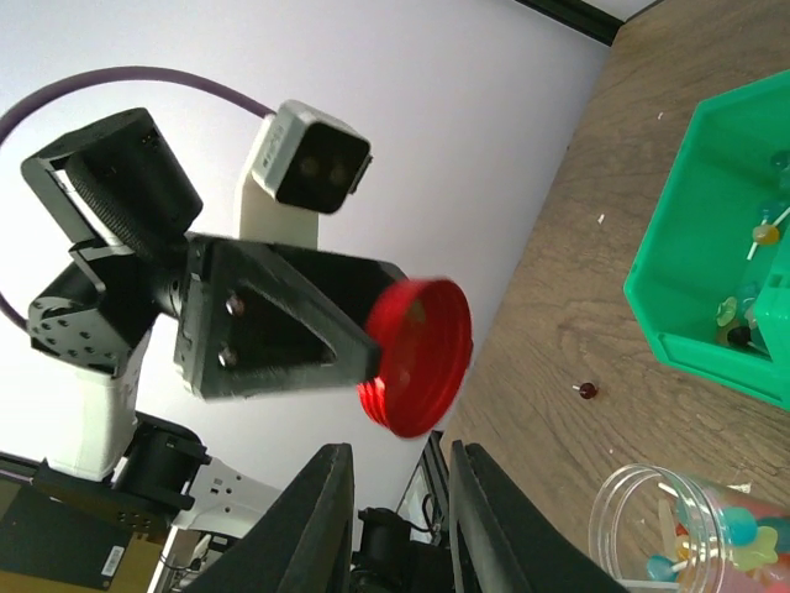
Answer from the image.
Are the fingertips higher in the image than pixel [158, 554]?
yep
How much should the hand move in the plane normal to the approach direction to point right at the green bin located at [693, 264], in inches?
right 8.2 in / down 2.0 in
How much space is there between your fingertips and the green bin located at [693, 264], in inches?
12.9 in
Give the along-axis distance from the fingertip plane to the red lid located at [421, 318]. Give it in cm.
10.2 cm
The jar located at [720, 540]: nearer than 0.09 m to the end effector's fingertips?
nope
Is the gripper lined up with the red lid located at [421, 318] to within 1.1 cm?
nope
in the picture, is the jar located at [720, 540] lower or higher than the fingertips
lower
